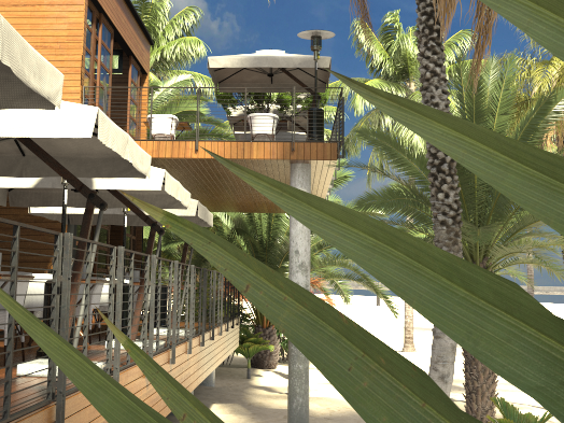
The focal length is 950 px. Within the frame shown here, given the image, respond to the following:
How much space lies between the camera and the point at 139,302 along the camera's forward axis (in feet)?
35.2

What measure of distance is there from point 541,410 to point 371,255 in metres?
24.8

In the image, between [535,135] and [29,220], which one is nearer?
[535,135]

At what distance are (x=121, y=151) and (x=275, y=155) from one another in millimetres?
9897

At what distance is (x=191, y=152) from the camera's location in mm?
16999

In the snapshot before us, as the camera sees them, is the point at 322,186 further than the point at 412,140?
No

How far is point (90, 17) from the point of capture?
18.3 metres

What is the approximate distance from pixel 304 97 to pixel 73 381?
75.8ft

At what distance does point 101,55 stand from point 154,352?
10.7 metres

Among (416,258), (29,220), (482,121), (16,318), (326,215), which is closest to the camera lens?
(416,258)

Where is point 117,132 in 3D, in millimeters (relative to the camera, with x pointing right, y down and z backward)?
(-1222, -583, -7023)

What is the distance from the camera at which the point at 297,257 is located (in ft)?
56.6

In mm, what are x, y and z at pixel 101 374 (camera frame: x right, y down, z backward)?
(-43, 39, -230)

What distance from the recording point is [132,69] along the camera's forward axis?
22911 mm

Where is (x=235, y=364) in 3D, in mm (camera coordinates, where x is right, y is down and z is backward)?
(-1634, 5226, -33271)

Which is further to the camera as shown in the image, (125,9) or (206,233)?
(125,9)

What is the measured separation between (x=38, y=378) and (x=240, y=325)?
2466cm

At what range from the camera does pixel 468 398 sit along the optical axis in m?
15.1

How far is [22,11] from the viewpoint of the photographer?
1701cm

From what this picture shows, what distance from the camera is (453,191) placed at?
1367 cm

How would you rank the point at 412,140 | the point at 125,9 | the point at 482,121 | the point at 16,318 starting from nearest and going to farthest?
the point at 16,318 < the point at 482,121 < the point at 125,9 < the point at 412,140

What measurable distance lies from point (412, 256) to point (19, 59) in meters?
4.50

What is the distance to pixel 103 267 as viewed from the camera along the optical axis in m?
19.9
